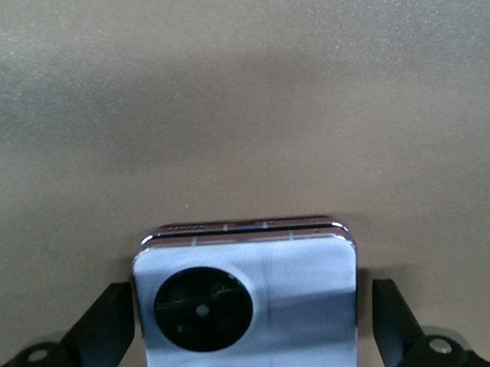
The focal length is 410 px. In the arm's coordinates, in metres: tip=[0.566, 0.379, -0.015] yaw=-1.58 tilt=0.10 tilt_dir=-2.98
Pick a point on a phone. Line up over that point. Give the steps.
Phone: pixel (248, 303)
Spot straight below the gripper: (253, 287)
Offset right in the image ≈ 0.000 m
Offset up in the image ≈ 0.014 m, after correcting for the viewing angle (in raw pixels, the point is below the landing spot)
Image right, in the arm's axes = (cos(yaw), sin(yaw)) = (cos(-1.58), sin(-1.58)) = (-0.009, -1.000)
Image up, in the arm's axes = (-sin(yaw), cos(yaw)) = (1.000, -0.009)
Move = offset right × image right + offset up × image up = 0.000 × (-0.009, -1.000) + 0.014 × (1.000, -0.009) = (0.014, 0.000) m
Target = tip + move = (0.566, 0.379) + (0.014, 0.000) = (0.580, 0.379) m
Distance to move = √(0.014² + 0.000²) = 0.014 m
Lined up to begin with (within 0.02 m)? 0.014 < 0.02, so yes
